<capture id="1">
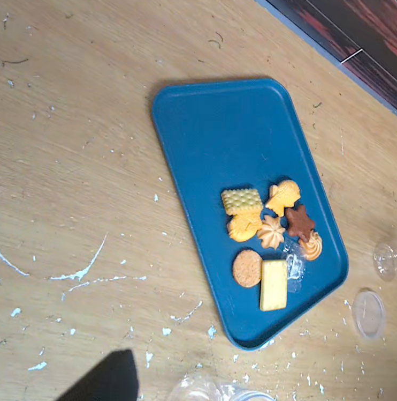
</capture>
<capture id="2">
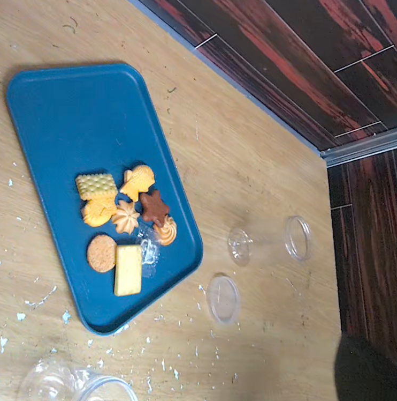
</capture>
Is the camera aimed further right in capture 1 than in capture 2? No
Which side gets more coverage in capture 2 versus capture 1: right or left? Right
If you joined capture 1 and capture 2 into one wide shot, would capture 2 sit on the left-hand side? No
